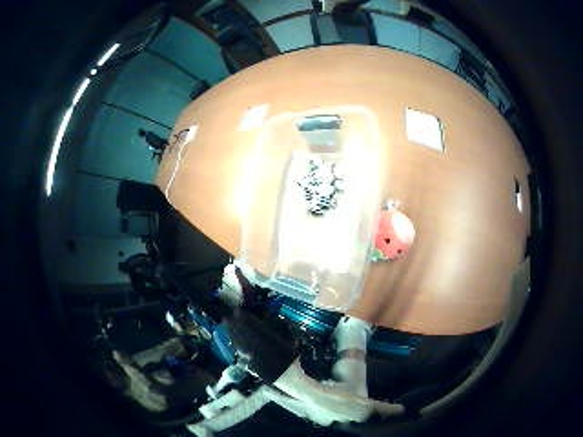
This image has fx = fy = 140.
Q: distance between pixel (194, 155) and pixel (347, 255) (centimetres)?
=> 118.8 cm
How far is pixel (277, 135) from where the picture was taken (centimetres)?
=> 38.2 cm
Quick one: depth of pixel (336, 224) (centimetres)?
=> 41.3 cm
